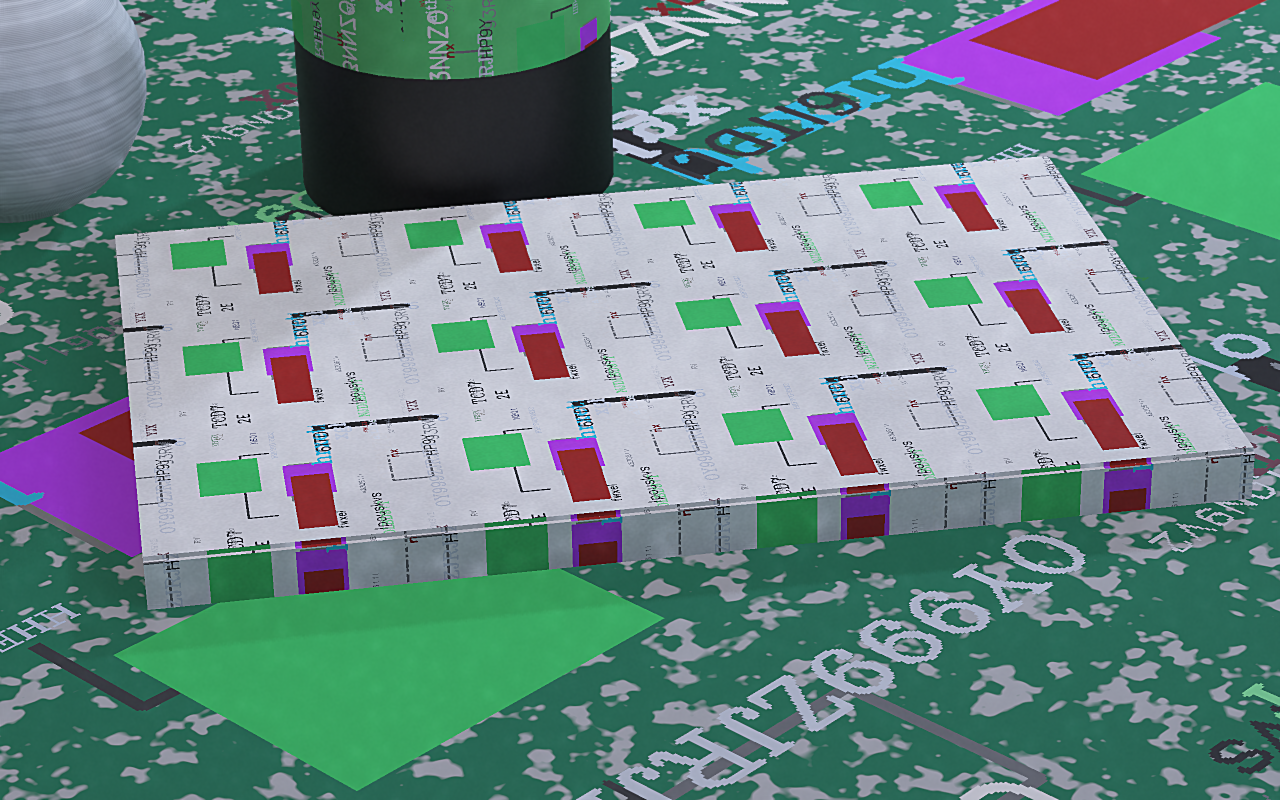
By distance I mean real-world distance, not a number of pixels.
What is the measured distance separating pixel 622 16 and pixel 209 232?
188mm

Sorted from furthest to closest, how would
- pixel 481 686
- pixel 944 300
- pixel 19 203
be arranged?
pixel 19 203 > pixel 944 300 > pixel 481 686

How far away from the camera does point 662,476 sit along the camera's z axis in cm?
67.6

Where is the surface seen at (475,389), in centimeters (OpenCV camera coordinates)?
(-3.4, -0.2, 71.0)

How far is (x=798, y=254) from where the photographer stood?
767mm

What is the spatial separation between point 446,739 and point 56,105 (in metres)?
0.23

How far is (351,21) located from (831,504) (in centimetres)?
18.9

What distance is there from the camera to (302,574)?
25.88 inches

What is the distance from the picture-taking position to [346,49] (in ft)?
2.60

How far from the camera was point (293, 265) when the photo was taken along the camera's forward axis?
0.77 metres

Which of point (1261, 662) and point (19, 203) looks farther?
point (19, 203)

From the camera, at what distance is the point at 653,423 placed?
27.39 inches

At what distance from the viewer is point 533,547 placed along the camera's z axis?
0.66 meters

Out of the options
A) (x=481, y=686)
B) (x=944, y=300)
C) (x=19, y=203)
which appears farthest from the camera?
(x=19, y=203)

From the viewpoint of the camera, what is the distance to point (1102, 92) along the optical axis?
0.88 m

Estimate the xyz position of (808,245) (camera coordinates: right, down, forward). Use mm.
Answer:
(38, -35, 771)

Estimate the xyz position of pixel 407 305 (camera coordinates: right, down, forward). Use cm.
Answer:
(-5.1, -2.1, 74.7)

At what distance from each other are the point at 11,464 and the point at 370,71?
0.14m

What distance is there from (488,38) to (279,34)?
0.507 feet

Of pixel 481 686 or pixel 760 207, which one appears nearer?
pixel 481 686

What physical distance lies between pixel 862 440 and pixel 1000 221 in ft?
0.37

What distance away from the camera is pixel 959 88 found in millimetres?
881

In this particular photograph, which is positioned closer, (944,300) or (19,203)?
(944,300)
